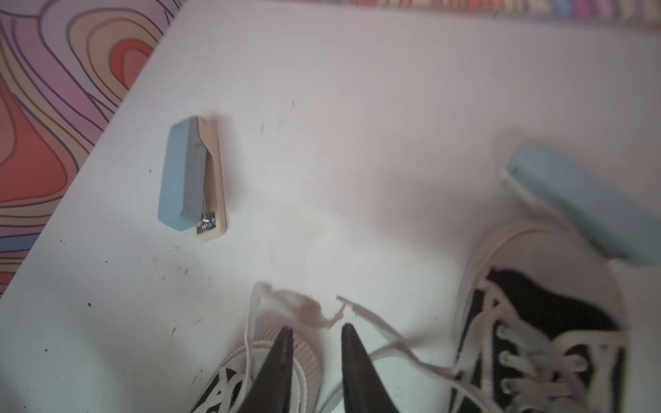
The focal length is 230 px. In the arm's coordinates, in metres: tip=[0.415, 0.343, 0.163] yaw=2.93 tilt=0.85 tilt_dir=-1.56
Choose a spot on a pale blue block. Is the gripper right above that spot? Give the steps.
Pale blue block: pixel (579, 207)
Going straight down, the gripper lands at: (357, 316)
Error right in the image ≈ 0.171 m
Error up in the image ≈ 0.075 m
Image right, in the arm's axes = (cos(yaw), sin(yaw)) = (cos(2.93), sin(2.93)) = (-0.978, 0.210)
Image up, in the arm's axes = (-sin(yaw), cos(yaw)) = (-0.210, -0.978)
Move = error right × image right + error up × image up = 0.171 × (-0.978, 0.210) + 0.075 × (-0.210, -0.978) = (-0.183, -0.037) m
New position = tip + move = (0.415, 0.343) + (-0.183, -0.037) = (0.232, 0.306) m
Distance to move = √((-0.183)² + (-0.037)²) = 0.187 m
Lined up (within 0.02 m)? 0.187 ≥ 0.02, so no
